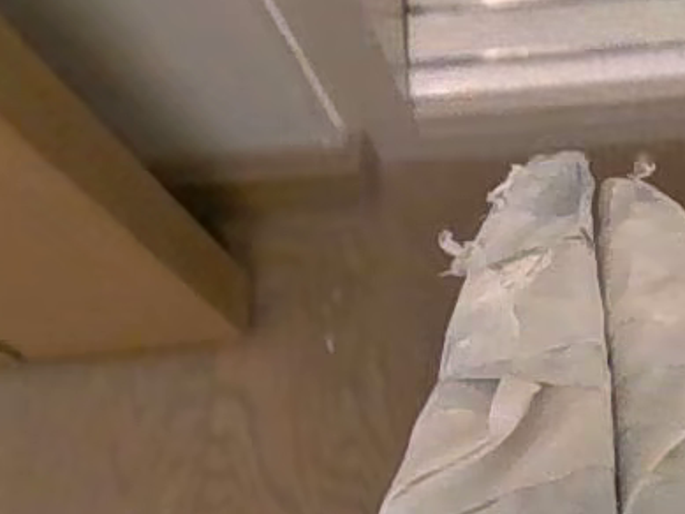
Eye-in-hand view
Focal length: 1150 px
Can you measure point (x=236, y=32) to point (x=69, y=111) (cm)? Leave out the unit.
Answer:
12.1
Range to point (x=414, y=155) (cm)? Leave out the unit.
Answer:
75.1
distance from camera to point (x=51, y=287) (cm)? Leave out the unit.
Answer:
62.7
